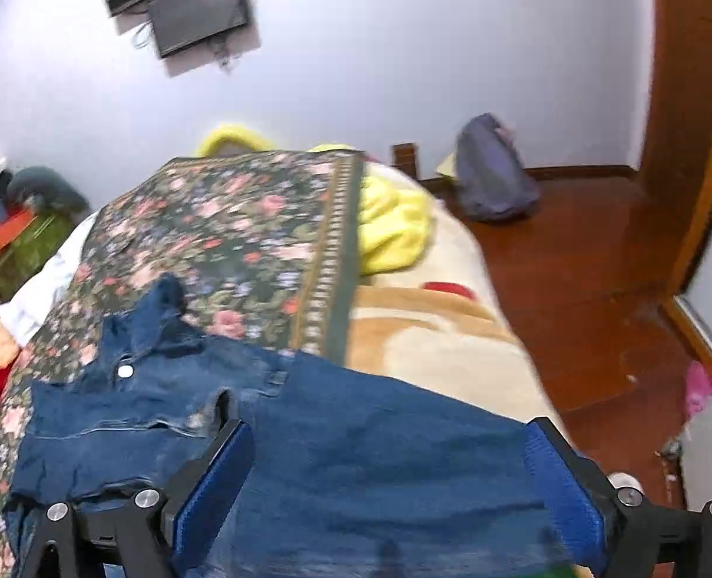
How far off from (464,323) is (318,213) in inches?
12.34

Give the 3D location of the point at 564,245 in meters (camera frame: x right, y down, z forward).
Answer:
(0.839, -0.192, 1.286)

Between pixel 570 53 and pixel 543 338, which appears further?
pixel 570 53

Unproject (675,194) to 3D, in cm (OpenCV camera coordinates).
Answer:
(164.2, -55.2, 128.9)

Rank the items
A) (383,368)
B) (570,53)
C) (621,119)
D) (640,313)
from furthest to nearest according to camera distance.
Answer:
1. (621,119)
2. (570,53)
3. (640,313)
4. (383,368)

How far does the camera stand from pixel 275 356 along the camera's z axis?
0.35 metres

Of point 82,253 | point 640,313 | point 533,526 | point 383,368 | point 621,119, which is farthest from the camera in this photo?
point 621,119

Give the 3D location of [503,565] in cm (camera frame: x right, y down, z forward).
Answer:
(8.9, 17.2, 16.2)

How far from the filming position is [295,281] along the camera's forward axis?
1.423 ft

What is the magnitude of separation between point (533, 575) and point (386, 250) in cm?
43.1

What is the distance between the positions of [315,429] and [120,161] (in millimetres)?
1798

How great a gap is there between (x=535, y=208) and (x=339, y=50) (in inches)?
44.00

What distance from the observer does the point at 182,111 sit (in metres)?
1.34

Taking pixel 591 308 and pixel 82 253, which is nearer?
pixel 82 253

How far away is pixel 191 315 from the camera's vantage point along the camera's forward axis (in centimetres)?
43.8

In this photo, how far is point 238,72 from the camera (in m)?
1.28

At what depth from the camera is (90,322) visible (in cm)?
53.0

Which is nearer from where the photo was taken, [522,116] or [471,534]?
[471,534]

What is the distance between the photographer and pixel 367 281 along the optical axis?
500mm

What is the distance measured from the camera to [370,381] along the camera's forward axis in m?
0.28

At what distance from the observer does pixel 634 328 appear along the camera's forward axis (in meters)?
0.93

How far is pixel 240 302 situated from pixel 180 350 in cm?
9.5

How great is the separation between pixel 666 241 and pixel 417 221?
4.843 feet
